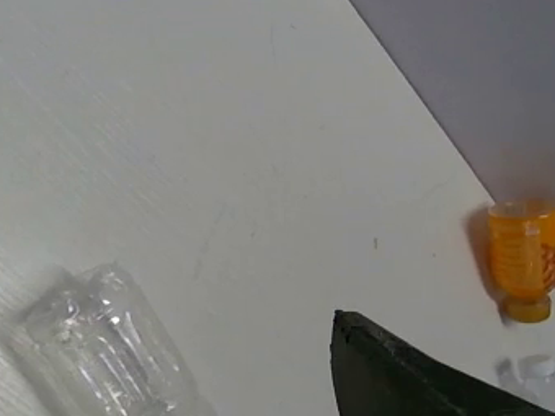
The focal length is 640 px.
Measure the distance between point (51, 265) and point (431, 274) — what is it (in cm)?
38.0

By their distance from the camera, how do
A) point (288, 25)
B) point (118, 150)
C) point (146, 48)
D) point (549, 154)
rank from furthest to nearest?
1. point (549, 154)
2. point (288, 25)
3. point (146, 48)
4. point (118, 150)

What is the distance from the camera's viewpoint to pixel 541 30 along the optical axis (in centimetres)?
56.8

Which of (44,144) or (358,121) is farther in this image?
(358,121)

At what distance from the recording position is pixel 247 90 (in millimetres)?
507

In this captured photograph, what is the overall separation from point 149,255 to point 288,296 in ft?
0.416

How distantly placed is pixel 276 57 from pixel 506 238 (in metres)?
0.294

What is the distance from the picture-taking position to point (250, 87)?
0.510 m

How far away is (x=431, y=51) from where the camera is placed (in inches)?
24.50

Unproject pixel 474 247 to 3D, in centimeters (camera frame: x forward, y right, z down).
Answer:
(68.4, 19.5, 4.1)

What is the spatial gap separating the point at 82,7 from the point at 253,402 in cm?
29.6

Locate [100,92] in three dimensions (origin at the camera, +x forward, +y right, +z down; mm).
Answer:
(415, -116, -76)

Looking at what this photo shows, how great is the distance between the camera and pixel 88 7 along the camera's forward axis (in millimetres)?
421

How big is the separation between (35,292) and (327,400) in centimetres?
25.3

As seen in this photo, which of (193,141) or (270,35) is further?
(270,35)

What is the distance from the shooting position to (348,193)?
1.857 ft

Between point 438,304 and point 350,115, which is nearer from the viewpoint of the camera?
point 350,115

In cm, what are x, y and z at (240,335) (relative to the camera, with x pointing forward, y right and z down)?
(45.7, -2.7, 9.1)

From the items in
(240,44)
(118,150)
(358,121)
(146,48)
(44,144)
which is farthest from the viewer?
(358,121)

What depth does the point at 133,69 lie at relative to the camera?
43.7cm

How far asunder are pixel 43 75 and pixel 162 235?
0.128 meters

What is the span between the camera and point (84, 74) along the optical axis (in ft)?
1.343

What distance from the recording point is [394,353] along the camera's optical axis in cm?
11.4
